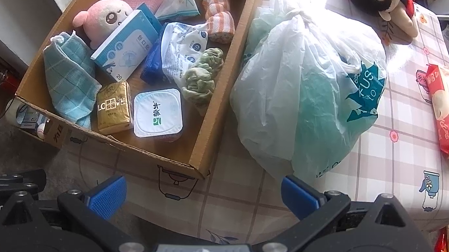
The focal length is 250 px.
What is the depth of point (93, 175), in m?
0.37
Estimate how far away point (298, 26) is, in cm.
23.4
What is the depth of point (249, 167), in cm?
35.1
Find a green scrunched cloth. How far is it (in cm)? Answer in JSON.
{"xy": [202, 73], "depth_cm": 31.9}
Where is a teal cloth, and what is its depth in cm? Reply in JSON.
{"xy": [72, 82], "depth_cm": 34.0}
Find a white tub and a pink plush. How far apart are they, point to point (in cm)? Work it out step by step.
White tub: pixel (157, 113), depth ~ 31.4 cm
Pink plush: pixel (106, 17), depth ~ 34.5 cm
Offset across the image ~ 18.4 cm
Depth offset = 34.5 - 31.4 = 3.1 cm
Total distance = sqrt(offset across the image**2 + depth offset**2) = sqrt(18.4**2 + 3.1**2) = 18.7 cm
